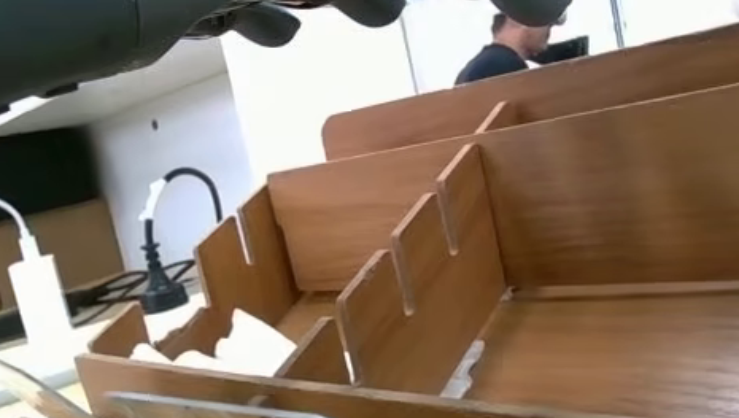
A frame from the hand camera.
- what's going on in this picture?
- a close-up of a brown wooden organizer with slotted dividers, with cables and a plug to the left and a person in the background.
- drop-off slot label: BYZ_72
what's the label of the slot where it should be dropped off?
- the drop-off slot label is BYZ_72.
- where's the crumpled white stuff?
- it's inside a compartment at the left end of the wooden organizer.
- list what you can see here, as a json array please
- ["brown wooden organizer", "crumpled white material", "black plug with cord", "white block with a white cable", "person in a dark top"]
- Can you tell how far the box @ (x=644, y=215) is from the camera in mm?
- ~175mm
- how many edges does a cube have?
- a cube has 12 edges.
